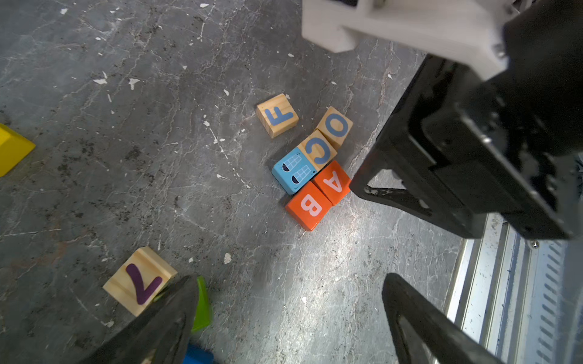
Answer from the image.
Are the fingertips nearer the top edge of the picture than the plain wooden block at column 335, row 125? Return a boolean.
False.

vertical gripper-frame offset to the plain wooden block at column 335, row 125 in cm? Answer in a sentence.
In the tool frame, the up-or-down offset from the tool line to the plain wooden block at column 335, row 125 is 3.7 centimeters up.

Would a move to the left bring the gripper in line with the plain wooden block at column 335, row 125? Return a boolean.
False

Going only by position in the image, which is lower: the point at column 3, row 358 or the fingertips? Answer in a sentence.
The point at column 3, row 358 is lower in the image.

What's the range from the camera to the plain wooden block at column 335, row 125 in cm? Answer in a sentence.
The estimated depth of the plain wooden block at column 335, row 125 from the camera is 20.1 centimeters.

